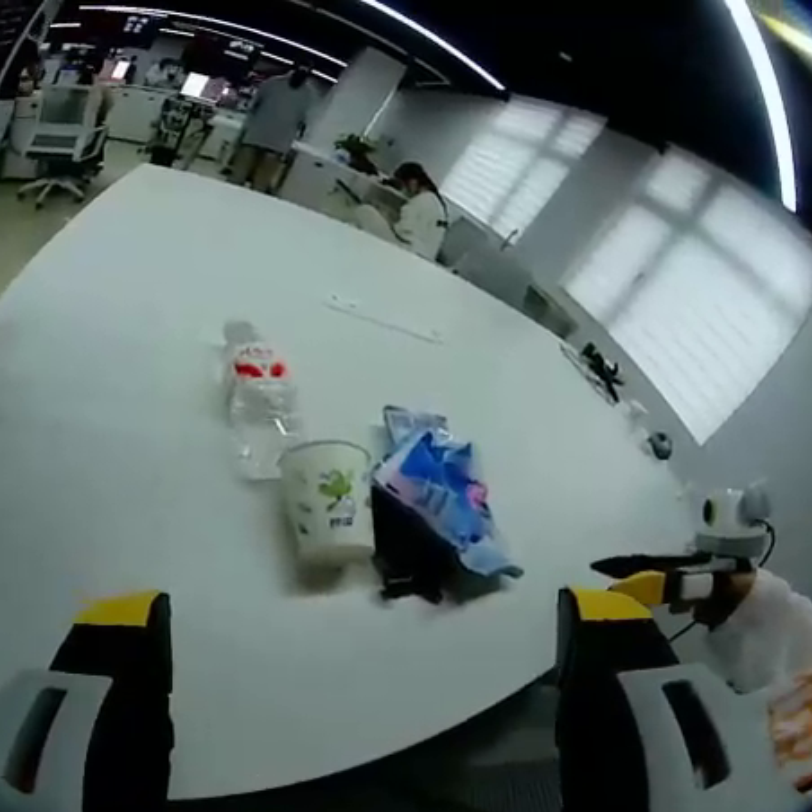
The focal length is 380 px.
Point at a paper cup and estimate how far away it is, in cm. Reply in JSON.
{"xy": [326, 507], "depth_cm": 25.6}
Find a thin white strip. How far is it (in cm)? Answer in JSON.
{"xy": [388, 320], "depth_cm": 67.4}
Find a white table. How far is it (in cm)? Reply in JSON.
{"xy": [101, 450], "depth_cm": 24.6}
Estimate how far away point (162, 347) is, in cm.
35.0
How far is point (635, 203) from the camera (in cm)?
210.0
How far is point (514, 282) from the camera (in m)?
1.92
